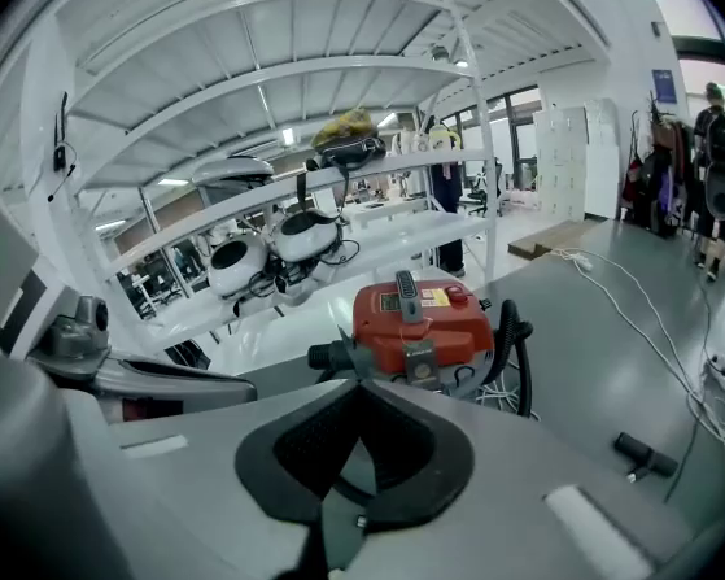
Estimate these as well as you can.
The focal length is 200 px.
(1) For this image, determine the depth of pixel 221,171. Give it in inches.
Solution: 27 in
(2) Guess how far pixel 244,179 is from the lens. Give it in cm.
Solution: 79 cm
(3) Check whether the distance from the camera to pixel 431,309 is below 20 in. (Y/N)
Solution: Y
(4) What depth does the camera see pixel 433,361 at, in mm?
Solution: 301 mm
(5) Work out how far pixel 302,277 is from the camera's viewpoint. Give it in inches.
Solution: 31 in
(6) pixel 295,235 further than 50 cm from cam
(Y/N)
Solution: Y
